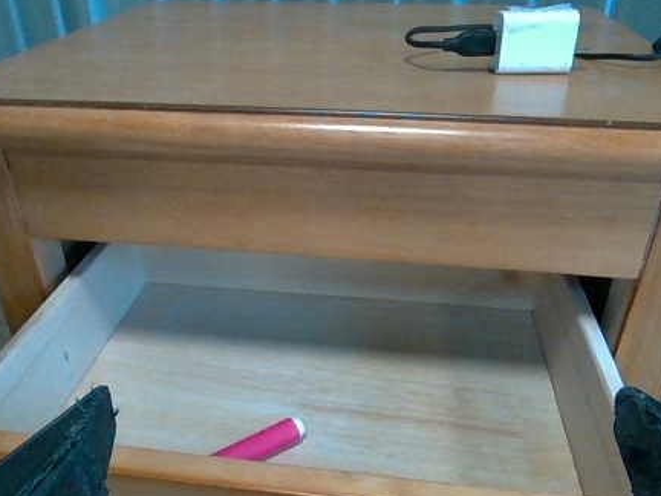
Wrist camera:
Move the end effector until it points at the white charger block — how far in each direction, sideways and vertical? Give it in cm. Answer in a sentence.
Getting the TCP in line with the white charger block takes 12.6 centimetres to the right and 0.8 centimetres up.
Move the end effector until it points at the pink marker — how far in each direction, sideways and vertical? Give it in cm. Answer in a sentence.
Getting the TCP in line with the pink marker takes 1.8 centimetres to the left and 20.4 centimetres down.
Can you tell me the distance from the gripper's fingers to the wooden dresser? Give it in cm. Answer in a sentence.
The straight-line distance between the gripper tips and the wooden dresser is 24.2 centimetres.
